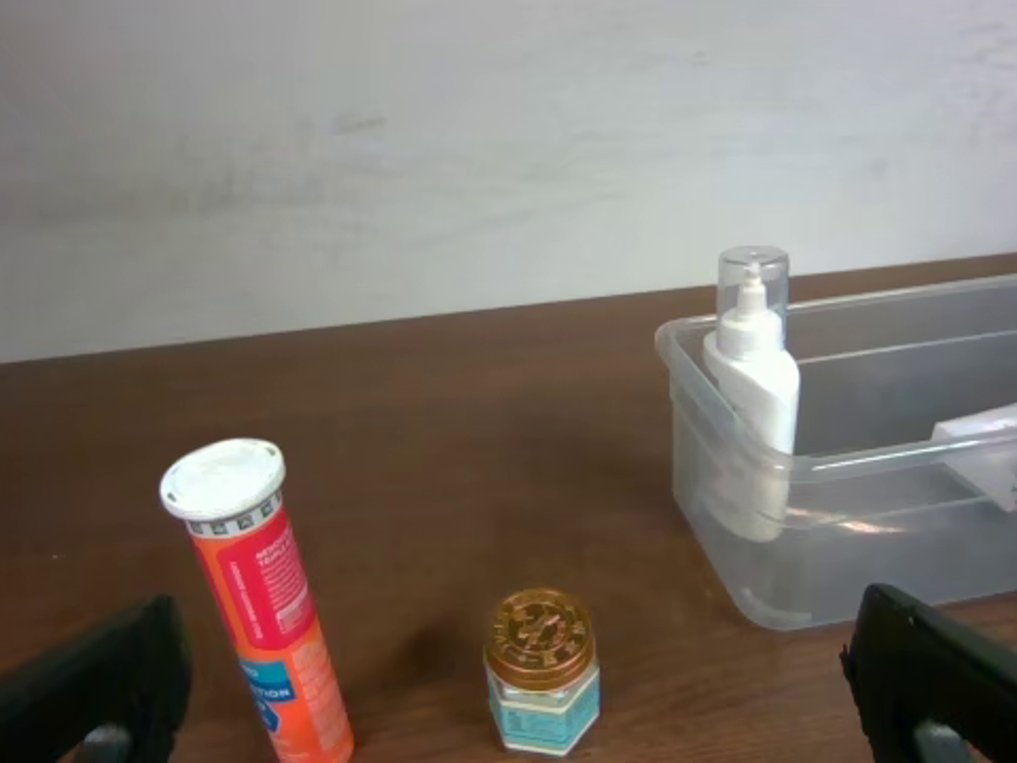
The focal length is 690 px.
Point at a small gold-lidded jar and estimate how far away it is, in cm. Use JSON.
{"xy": [539, 645], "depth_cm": 24.1}
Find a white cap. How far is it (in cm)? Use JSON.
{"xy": [223, 477], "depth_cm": 19.7}
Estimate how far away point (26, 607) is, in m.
0.341
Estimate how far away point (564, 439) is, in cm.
44.3
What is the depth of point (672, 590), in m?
0.326
